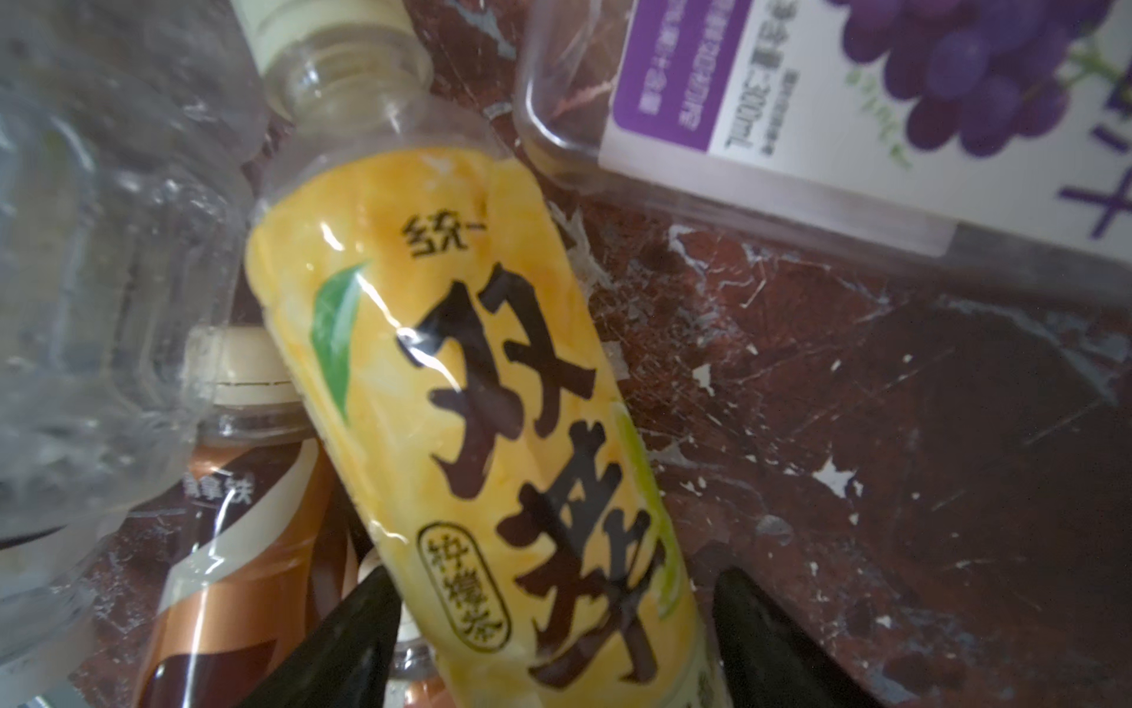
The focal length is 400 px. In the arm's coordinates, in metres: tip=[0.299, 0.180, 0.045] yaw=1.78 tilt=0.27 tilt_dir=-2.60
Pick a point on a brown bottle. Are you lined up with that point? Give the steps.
Brown bottle: at (233, 552)
Spot straight below the gripper: (547, 584)
Offset right in the image ≈ -0.079 m
Offset up in the image ≈ 0.003 m
Image right, in the arm's axes = (cos(yaw), sin(yaw)) = (cos(1.78), sin(1.78)) = (-0.208, 0.978)
Image up, in the arm's axes = (-sin(yaw), cos(yaw)) = (-0.978, -0.208)
Move = offset right · image right + offset up · image up = -0.079 · (-0.208, 0.978) + 0.003 · (-0.978, -0.208) = (0.013, -0.078) m
Goal = tip + move = (0.299, 0.180) + (0.013, -0.078) = (0.312, 0.102) m
Distance to move = √(0.013² + (-0.078)²) = 0.079 m
Lined up (within 0.02 m)? 0.079 ≥ 0.02, so no
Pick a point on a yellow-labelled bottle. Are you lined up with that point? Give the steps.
Yellow-labelled bottle: at (466, 399)
Spot straight below the gripper: (547, 584)
Offset right in the image ≈ -0.009 m
Offset up in the image ≈ 0.052 m
Image right, in the arm's axes = (cos(yaw), sin(yaw)) = (cos(1.78), sin(1.78)) = (-0.208, 0.978)
Image up, in the arm's axes = (-sin(yaw), cos(yaw)) = (-0.978, -0.208)
Move = offset right · image right + offset up · image up = -0.009 · (-0.208, 0.978) + 0.052 · (-0.978, -0.208) = (-0.049, -0.020) m
Goal = tip + move = (0.299, 0.180) + (-0.049, -0.020) = (0.250, 0.160) m
Distance to move = √((-0.049)² + (-0.020)²) = 0.053 m
Lined up (within 0.02 m)? 0.053 ≥ 0.02, so no
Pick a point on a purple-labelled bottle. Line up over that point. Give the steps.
Purple-labelled bottle: at (858, 92)
Spot straight below the gripper: (547, 584)
Offset right in the image ≈ 0.052 m
Offset up in the image ≈ 0.095 m
Image right, in the arm's axes = (cos(yaw), sin(yaw)) = (cos(1.78), sin(1.78)) = (-0.208, 0.978)
Image up, in the arm's axes = (-sin(yaw), cos(yaw)) = (-0.978, -0.208)
Move = offset right · image right + offset up · image up = 0.052 · (-0.208, 0.978) + 0.095 · (-0.978, -0.208) = (-0.104, 0.031) m
Goal = tip + move = (0.299, 0.180) + (-0.104, 0.031) = (0.195, 0.211) m
Distance to move = √((-0.104)² + 0.031²) = 0.109 m
Lined up already (within 0.02 m)? 0.109 ≥ 0.02, so no
